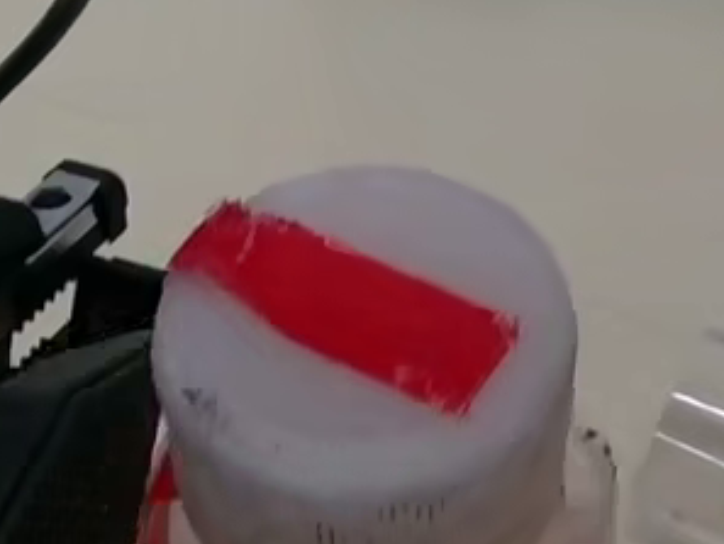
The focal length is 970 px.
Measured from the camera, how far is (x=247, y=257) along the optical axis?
0.10 meters

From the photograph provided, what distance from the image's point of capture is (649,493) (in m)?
0.29

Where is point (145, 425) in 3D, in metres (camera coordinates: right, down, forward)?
(-0.020, 0.014, 0.089)

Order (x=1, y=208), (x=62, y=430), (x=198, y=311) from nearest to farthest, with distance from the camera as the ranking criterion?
(x=62, y=430)
(x=198, y=311)
(x=1, y=208)

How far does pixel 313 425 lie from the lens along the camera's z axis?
0.09 metres

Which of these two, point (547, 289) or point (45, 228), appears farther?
point (45, 228)

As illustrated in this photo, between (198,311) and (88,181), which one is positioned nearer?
(198,311)

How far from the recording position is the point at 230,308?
0.315 feet

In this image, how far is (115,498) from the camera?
8.2 centimetres

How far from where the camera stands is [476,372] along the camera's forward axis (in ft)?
0.29

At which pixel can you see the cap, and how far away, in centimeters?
(364, 357), 9.0 centimeters

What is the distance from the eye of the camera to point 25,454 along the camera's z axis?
0.07 metres

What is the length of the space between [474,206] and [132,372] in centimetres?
3.9

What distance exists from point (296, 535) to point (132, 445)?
0.056ft

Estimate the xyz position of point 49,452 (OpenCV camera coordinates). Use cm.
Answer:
(-2.3, 1.3, 7.2)

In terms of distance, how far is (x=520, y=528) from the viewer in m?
0.10

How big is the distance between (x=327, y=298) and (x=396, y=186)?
0.055ft
